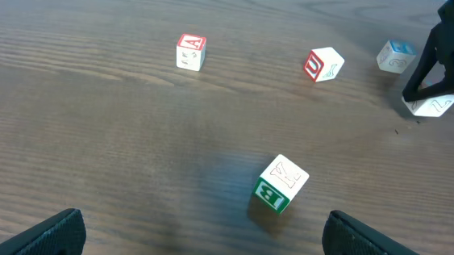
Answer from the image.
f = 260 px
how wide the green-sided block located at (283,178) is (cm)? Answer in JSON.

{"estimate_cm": 2.8}

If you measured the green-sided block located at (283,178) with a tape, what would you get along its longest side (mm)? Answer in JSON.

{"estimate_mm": 39}

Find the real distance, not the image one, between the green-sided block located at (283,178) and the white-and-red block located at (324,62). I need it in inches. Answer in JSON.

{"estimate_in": 7.0}

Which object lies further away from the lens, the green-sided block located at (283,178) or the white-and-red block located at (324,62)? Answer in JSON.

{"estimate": "white-and-red block"}

